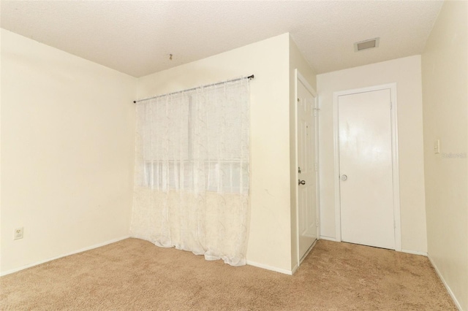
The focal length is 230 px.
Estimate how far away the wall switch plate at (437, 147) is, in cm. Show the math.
Opposite edges: (437, 139), (437, 153)
Physical span ≈ 14.0 cm
Apparent span = 153 − 139 = 14 px
Distance from the camera = focal length × physical span / apparent span = 230 × 14.0 / 14 = 230.0 cm
